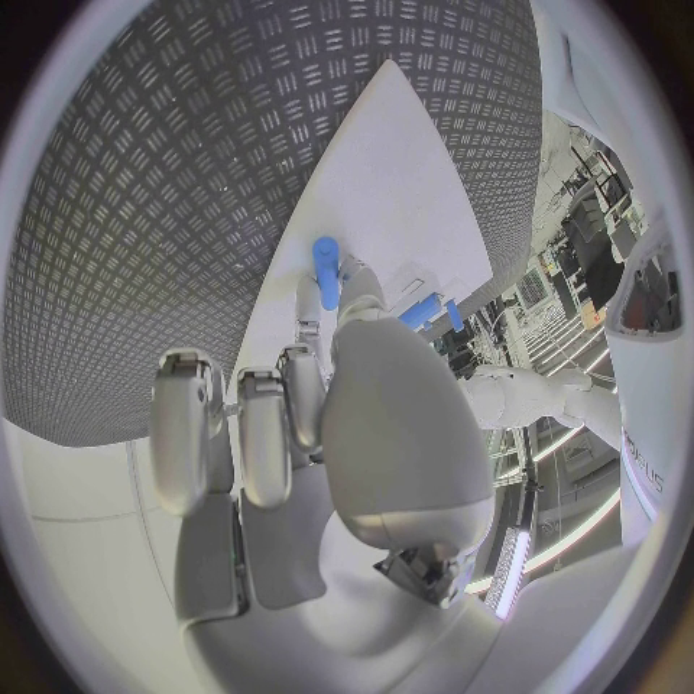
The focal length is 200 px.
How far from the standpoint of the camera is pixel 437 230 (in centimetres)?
13.1

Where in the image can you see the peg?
(327, 273)

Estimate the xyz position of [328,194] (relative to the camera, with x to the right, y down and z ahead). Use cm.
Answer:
(-0.6, -6.0, 8.4)

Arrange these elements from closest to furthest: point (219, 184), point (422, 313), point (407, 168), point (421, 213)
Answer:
point (219, 184)
point (407, 168)
point (421, 213)
point (422, 313)

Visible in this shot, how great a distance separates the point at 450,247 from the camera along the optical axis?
158 mm

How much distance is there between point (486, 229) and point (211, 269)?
0.241m

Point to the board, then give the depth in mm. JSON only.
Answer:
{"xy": [412, 174], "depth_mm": 86}

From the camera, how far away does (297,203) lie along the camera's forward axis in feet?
0.275

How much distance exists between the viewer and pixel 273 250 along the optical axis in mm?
103

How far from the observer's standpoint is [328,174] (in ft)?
0.247

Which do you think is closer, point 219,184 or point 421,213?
point 219,184

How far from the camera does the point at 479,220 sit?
138 mm

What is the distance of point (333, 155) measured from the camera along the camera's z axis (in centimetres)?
6.9

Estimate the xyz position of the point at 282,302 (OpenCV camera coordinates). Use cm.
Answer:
(-4.3, -2.6, 14.0)

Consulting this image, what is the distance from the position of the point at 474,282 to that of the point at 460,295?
0.032 meters

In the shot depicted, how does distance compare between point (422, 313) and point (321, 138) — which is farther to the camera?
point (422, 313)

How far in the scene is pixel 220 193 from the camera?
6.2 cm

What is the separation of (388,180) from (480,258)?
200mm

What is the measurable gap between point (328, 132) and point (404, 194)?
5.5 cm
